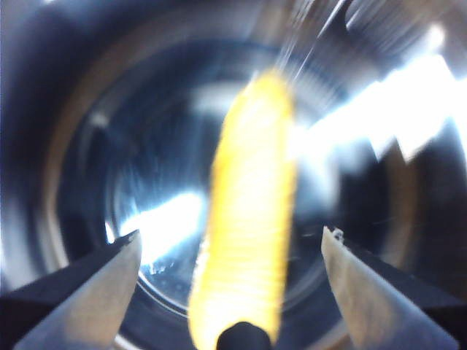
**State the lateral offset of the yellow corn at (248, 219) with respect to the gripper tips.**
right by 0.4 cm

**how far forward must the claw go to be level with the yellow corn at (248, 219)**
1.2 cm

